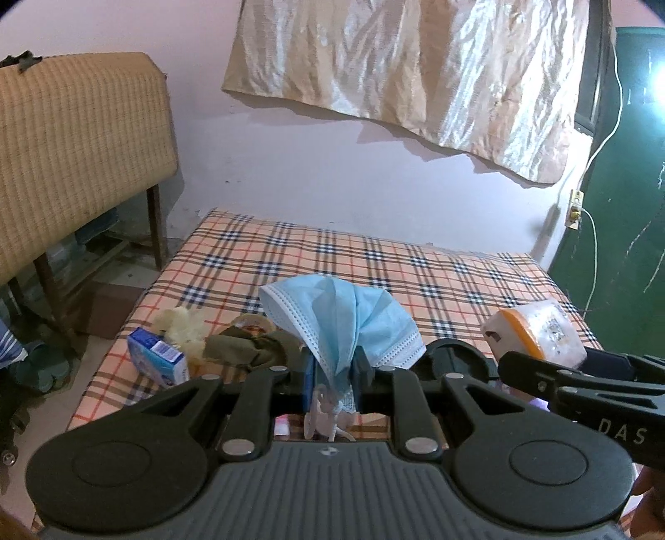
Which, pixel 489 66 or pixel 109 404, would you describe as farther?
pixel 489 66

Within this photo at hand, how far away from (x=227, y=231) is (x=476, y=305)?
0.512 meters

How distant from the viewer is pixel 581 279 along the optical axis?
0.935 meters

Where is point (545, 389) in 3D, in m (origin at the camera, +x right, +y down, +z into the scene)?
(0.100, 0.049, 0.114)

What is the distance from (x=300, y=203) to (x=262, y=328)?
77.1cm

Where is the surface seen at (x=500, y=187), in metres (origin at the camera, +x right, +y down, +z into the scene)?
(0.634, -0.366, 1.014)

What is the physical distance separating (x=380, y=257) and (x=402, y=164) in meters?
0.544

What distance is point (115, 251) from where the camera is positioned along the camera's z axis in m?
1.004

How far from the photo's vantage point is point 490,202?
104.8 cm

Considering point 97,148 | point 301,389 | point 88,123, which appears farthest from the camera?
point 97,148

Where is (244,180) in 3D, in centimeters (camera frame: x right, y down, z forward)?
(-31.7, -37.6, 104.4)

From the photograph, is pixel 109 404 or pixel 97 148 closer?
pixel 109 404

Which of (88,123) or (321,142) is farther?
(321,142)

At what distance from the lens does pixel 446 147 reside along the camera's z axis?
94.9 cm

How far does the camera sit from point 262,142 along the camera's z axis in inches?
38.04

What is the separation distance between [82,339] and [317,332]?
103.2 centimetres

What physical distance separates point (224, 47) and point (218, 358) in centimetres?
101.1

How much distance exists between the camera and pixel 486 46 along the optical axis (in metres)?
0.702

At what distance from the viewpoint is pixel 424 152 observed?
0.966 m

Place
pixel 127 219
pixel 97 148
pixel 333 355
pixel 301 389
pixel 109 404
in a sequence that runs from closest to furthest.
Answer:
1. pixel 301 389
2. pixel 333 355
3. pixel 109 404
4. pixel 97 148
5. pixel 127 219

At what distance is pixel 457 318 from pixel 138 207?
121.1cm

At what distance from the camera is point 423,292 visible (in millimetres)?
543

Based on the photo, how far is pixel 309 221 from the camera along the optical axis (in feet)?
3.696
